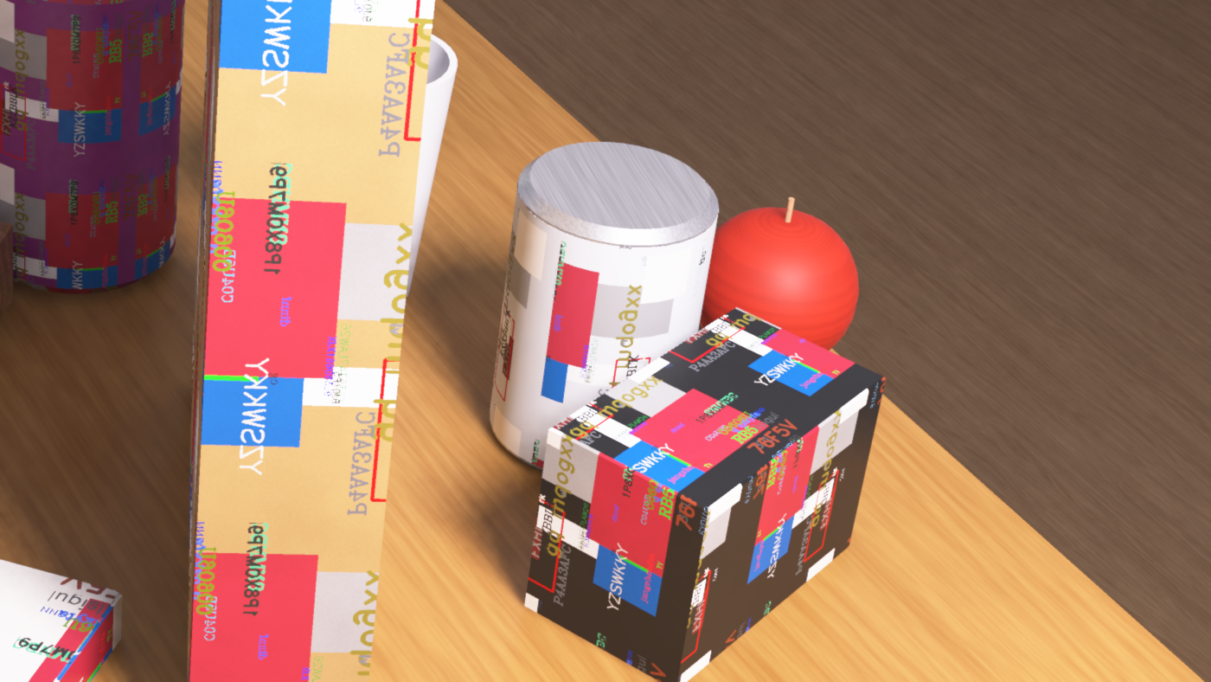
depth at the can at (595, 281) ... 88.1 centimeters
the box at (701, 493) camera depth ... 80.1 centimeters
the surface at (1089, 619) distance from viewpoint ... 89.8 centimeters
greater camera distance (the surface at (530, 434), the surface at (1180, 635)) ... The surface at (1180, 635)
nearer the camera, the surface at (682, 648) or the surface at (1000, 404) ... The surface at (682, 648)
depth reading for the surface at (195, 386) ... 84.3 centimeters
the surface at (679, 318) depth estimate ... 90.2 centimeters
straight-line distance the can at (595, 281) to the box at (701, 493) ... 11.2 centimeters
